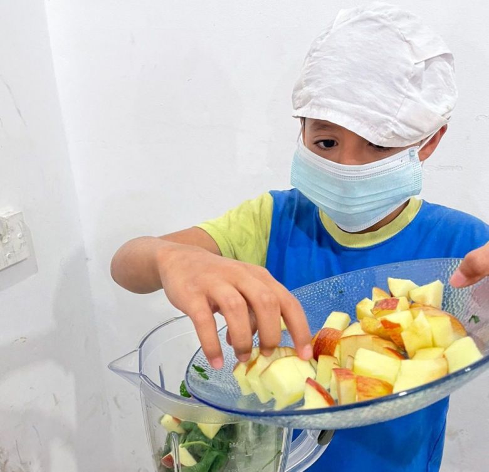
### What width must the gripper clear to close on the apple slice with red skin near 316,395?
21 millimetres

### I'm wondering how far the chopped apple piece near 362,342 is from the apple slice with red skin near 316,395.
69 millimetres

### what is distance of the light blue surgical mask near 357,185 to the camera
767 millimetres

